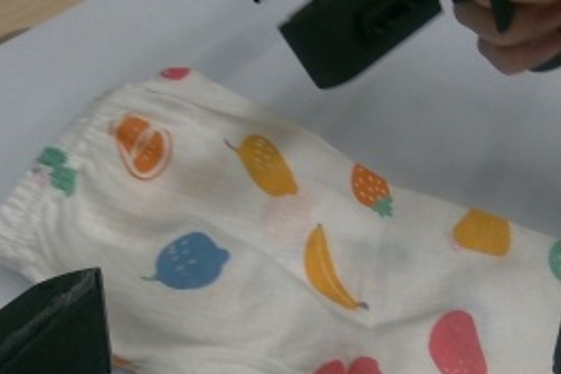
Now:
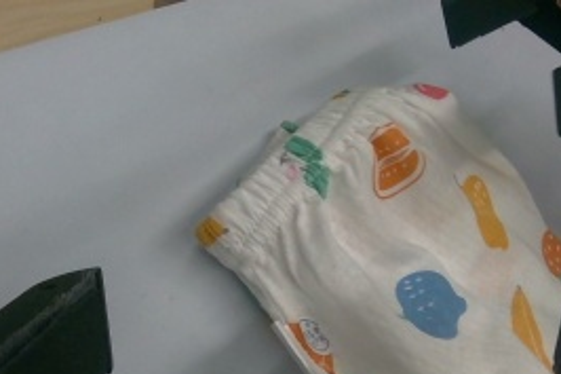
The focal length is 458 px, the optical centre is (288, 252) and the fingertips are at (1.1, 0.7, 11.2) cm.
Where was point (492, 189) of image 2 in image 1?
[279, 142]
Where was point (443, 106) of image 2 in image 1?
[186, 84]
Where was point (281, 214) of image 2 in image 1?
[35, 217]
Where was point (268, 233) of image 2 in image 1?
[29, 236]
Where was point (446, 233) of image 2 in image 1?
[222, 195]
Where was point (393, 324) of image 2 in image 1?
[130, 286]
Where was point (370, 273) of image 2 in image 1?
[131, 248]
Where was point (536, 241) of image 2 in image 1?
[342, 178]
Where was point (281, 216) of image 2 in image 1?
[35, 219]
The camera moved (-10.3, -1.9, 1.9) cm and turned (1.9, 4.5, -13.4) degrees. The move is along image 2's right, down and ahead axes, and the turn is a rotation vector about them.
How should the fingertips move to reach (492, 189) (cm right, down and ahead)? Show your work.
Match in image 1: (279, 142)
Lens distortion: small
Corrected for the turn = (279, 142) rotated by (-1.9, -4.5, 13.4) degrees = (267, 154)
Parallax in x = 267 - 492 = -225 px
Pixels from centre = 267 - 288 = -21 px
Depth = (focal length * move right - pixels from centre * move ahead) / parallax = (458 * (-10.3) - (-21) * 1.9) / (-225) = (-4717.4 - (-39.9)) / (-225) = -4677.5 / (-225) = 20.8 cm
Right of the camera = (x - centre x) * depth / focal length = (492 - 288) * 20.8 / 458 = 9.3 cm
Down from the camera = (y - centre y) * depth / focal length = (189 - 252) * 20.8 / 458 = -2.9 cm
From the fingertips = (right, down, depth) - fingertips = (9.3, -2.9, 20.8) - (1.1, 0.7, 11.2) = (8.2, -3.6, 9.6) cm
Between the fingers? no
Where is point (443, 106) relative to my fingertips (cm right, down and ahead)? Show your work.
Match in image 1: (186, 84)
Lens distortion: small
Corrected for the turn = (186, 84) rotated by (-1.9, -4.5, 13.4) degrees = (190, 75)
Parallax in x = 190 - 443 = -253 px
Pixels from centre = 190 - 288 = -98 px
Depth = (focal length * move right - pixels from centre * move ahead) / parallax = (458 * (-10.3) - (-98) * 1.9) / (-253) = (-4717.4 - (-186.2)) / (-253) = -4531.2 / (-253) = 17.9 cm
Right of the camera = (x - centre x) * depth / focal length = (443 - 288) * 17.9 / 458 = 6.1 cm
Down from the camera = (y - centre y) * depth / focal length = (106 - 252) * 17.9 / 458 = -5.7 cm
From the fingertips = (right, down, depth) - fingertips = (6.1, -5.7, 17.9) - (1.1, 0.7, 11.2) = (5.0, -6.4, 6.7) cm
Between the fingers? no
